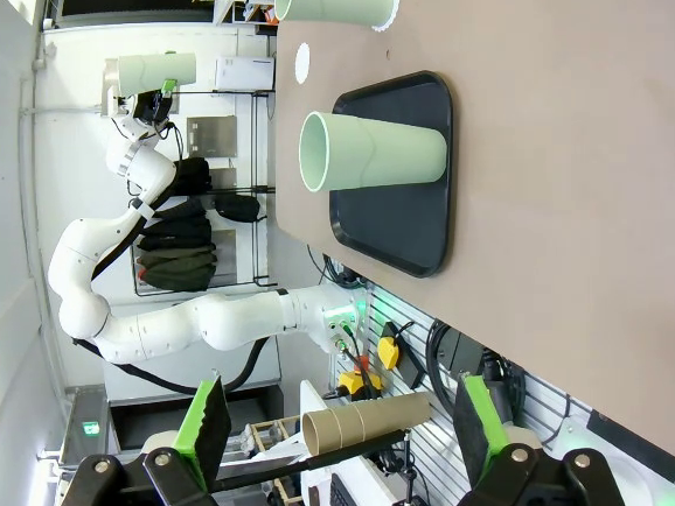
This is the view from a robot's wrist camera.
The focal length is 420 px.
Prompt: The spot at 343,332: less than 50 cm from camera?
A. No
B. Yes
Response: A. No

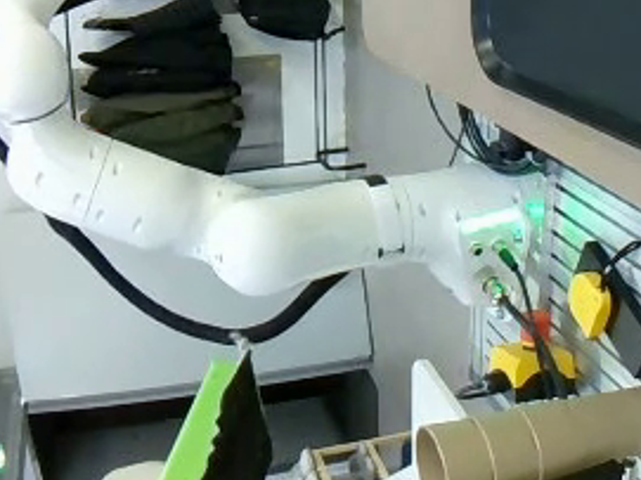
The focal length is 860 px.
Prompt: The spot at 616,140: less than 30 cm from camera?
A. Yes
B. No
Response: B. No

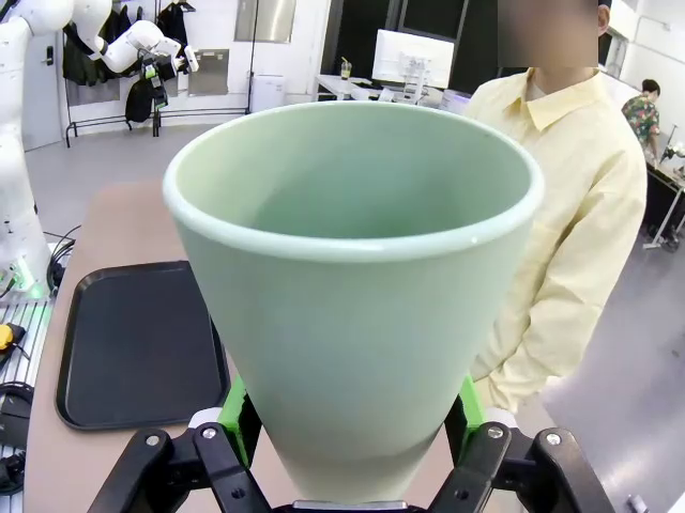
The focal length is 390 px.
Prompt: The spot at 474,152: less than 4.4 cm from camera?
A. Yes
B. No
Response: B. No

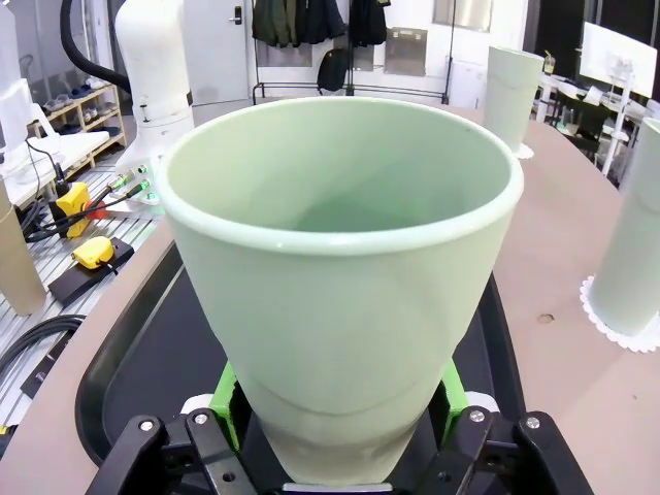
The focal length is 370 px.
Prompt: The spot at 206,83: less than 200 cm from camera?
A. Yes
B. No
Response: B. No

